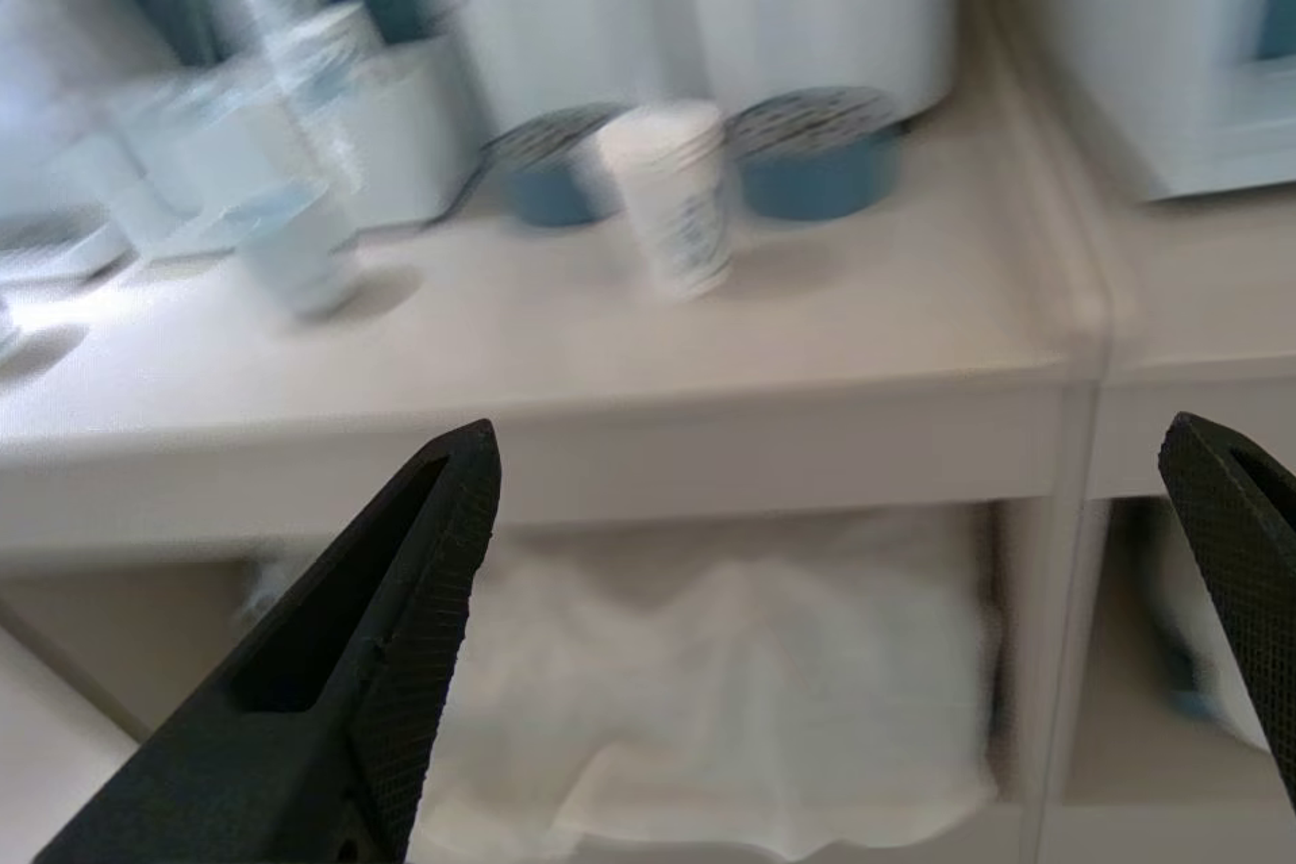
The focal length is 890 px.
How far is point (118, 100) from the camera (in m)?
0.653
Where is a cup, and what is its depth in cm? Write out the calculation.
Position in the image: (288, 225)
Edge pixels: (270, 191), (330, 312)
Size in the image = √((330 - 270)² + (312 - 191)²) = 135 px
Physical size ≈ 9.2 cm
Distance = focal length × physical size / size in the image = 890 × 9.2 / 135 = 60.7 cm
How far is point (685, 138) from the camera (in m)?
0.510
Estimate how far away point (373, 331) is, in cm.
59.7
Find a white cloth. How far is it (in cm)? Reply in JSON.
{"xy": [720, 678], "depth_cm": 79.8}
